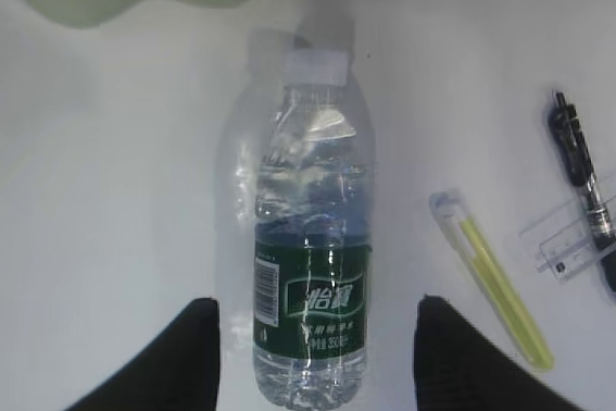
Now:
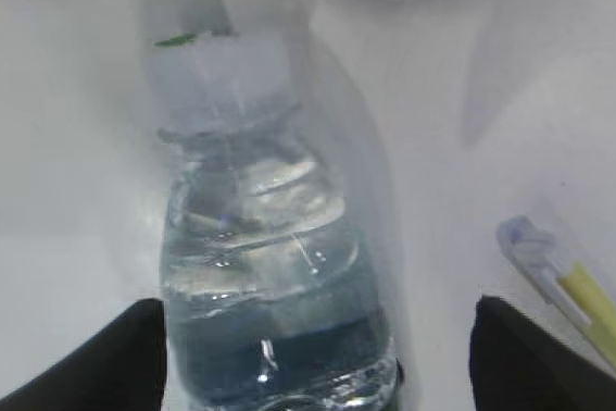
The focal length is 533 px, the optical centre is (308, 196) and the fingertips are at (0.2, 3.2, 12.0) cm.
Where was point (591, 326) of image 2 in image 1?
[475, 259]
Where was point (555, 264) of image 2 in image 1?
[459, 214]
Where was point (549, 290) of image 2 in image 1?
[454, 231]
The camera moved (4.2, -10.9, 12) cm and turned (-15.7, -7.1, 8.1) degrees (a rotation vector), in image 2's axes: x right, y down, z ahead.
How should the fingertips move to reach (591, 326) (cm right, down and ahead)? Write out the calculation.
Match in image 1: (475, 259)
Lens distortion: small
With the camera's turn undone = (475, 259) rotated by (15.7, 7.1, -8.1) degrees = (551, 81)
Disparity in y = 81 - 326 = -245 px
Pixels from centre = 81 - 196 = -115 px
Depth = (focal length * move down - pixels from centre * move ahead) / disparity = (533 * (-10.9) - (-115) * 12) / (-245) = (-5809.7 - (-1380)) / (-245) = -4429.7 / (-245) = 18.1 cm
Right of the camera = (x - centre x) * depth / focal length = (591 - 308) * 18.1 / 533 = 9.6 cm
Down from the camera = (y - centre y) * depth / focal length = (326 - 196) * 18.1 / 533 = 4.4 cm
Offset = (right, down, depth) - fingertips = (9.6, 4.4, 18.1) - (0.2, 3.2, 12.0) = (9.4, 1.2, 6.1) cm
Would closing now pinch that exact spot? no
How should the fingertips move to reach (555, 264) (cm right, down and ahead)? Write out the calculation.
Match in image 1: (459, 214)
Lens distortion: small
With the camera's turn undone = (459, 214) rotated by (15.7, 7.1, -8.1) degrees = (531, 34)
Disparity in y = 34 - 264 = -230 px
Pixels from centre = 34 - 196 = -162 px
Depth = (focal length * move down - pixels from centre * move ahead) / disparity = (533 * (-10.9) - (-162) * 12) / (-230) = (-5809.7 - (-1944)) / (-230) = -3865.7 / (-230) = 16.8 cm
Right of the camera = (x - centre x) * depth / focal length = (555 - 308) * 16.8 / 533 = 7.8 cm
Down from the camera = (y - centre y) * depth / focal length = (264 - 196) * 16.8 / 533 = 2.1 cm
Offset = (right, down, depth) - fingertips = (7.8, 2.1, 16.8) - (0.2, 3.2, 12.0) = (7.6, -1.1, 4.8) cm
Would closing now pinch that exact spot? no
